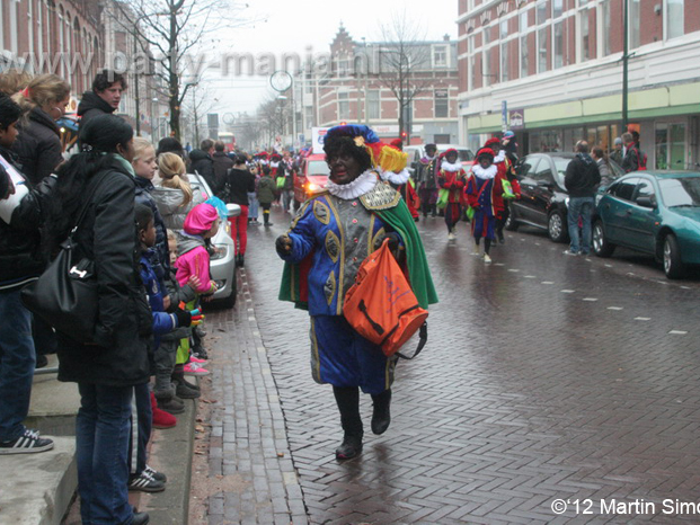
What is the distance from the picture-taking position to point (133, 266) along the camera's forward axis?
362cm

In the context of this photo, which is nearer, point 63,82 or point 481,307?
point 63,82

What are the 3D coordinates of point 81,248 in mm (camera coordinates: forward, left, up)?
(3597, 1077, 57)

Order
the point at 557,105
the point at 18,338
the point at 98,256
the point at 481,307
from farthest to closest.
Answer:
the point at 557,105 > the point at 481,307 > the point at 18,338 > the point at 98,256

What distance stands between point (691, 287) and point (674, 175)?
2545 mm

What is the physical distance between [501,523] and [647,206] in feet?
32.6

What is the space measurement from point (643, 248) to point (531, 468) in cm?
931

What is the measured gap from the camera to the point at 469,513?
440 centimetres

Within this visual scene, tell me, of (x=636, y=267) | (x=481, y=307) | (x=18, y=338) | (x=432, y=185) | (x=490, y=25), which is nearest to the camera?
(x=18, y=338)

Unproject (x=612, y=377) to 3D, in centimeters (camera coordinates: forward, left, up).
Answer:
(706, -207, -91)

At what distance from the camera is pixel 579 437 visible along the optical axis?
5556 mm

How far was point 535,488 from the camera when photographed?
4.71 metres

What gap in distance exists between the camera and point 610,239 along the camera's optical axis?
14.8 meters

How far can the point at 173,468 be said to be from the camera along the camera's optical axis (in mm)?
4726

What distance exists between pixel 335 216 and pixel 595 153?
12260 millimetres

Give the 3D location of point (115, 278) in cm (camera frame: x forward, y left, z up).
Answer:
(347, 91, -6)

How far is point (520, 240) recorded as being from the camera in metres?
18.3

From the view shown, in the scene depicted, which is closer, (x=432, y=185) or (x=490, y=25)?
(x=432, y=185)

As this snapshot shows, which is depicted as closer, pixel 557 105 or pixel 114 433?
pixel 114 433

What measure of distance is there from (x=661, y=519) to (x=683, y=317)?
5826 mm

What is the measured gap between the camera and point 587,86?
106 feet

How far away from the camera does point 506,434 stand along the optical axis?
5.68 m

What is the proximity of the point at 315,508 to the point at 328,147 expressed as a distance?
2.11 metres
